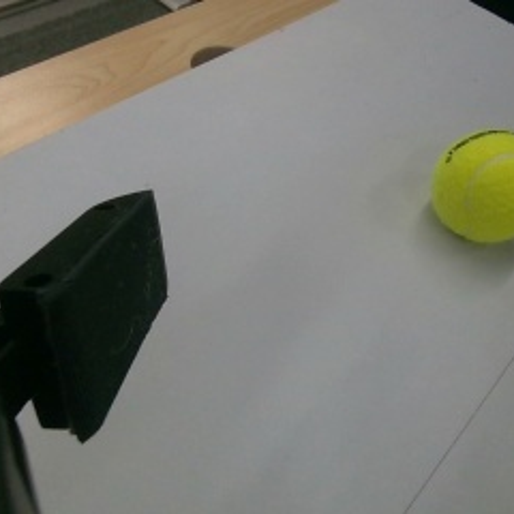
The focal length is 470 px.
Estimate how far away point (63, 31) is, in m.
1.462
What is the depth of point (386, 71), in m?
0.386
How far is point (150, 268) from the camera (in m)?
0.094
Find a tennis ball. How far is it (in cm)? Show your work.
Location: (491, 174)
Edges: (491, 131), (491, 240)
Size in pixels = 240 - 131 = 109 px
Physical size ≈ 6.1 cm
Depth = focal length · physical size / size in pixels = 470 · 6.1 / 109 = 26.3 cm
